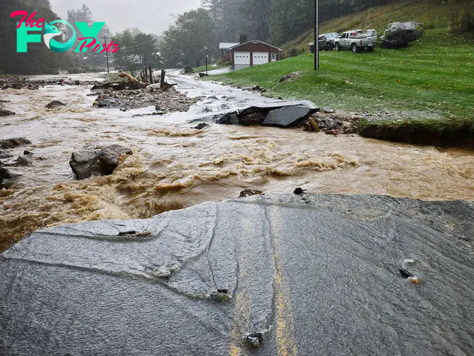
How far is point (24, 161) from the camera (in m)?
6.76
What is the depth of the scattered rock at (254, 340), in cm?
211.1
